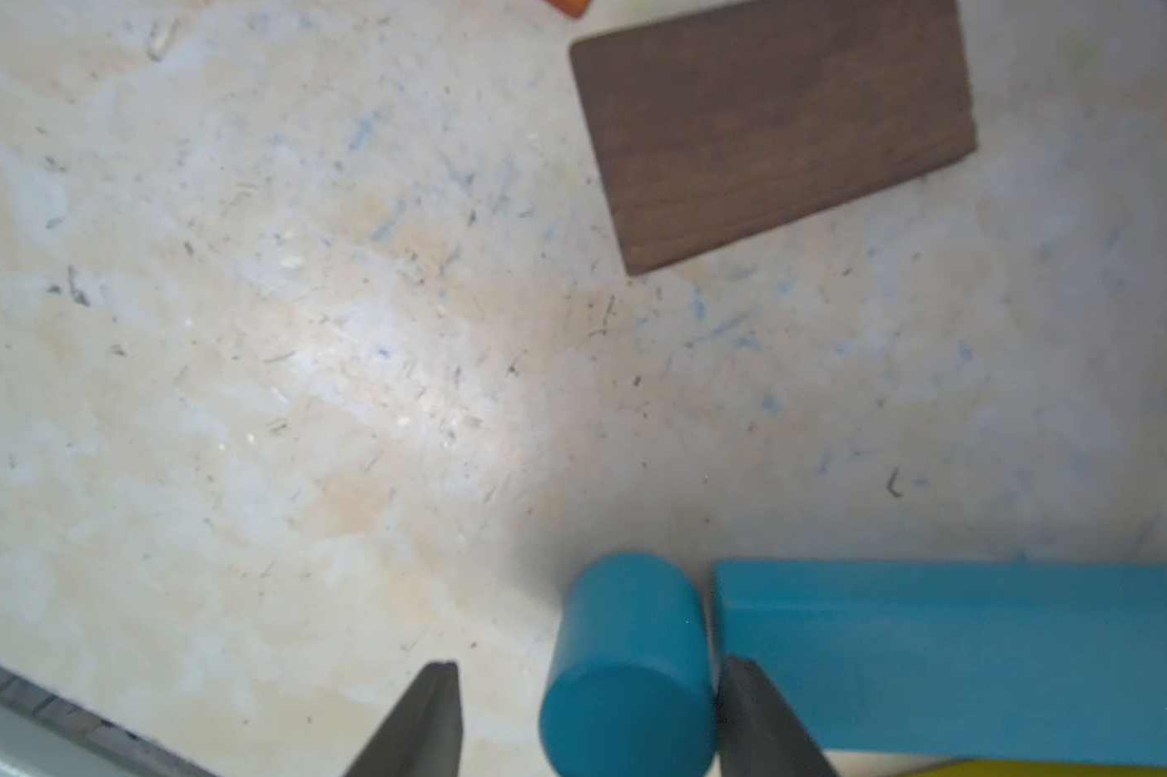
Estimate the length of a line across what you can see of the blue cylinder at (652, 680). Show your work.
Real size ~ 2.6 cm
Edges: (549, 684), (711, 679)
Size in the image = sqrt((711 - 549)**2 + (684 - 679)**2) = 162 px
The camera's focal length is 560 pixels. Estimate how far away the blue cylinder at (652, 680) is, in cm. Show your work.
Distance = focal length * real size / size in the image = 560 * 2.6 / 162 = 9.0 cm
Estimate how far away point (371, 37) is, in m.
0.096
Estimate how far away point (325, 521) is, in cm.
11.8
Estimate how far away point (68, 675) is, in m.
0.135
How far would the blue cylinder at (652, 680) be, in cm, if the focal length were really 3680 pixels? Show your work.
Distance = focal length * real size / size in the image = 3680 * 2.6 / 162 = 59.1 cm
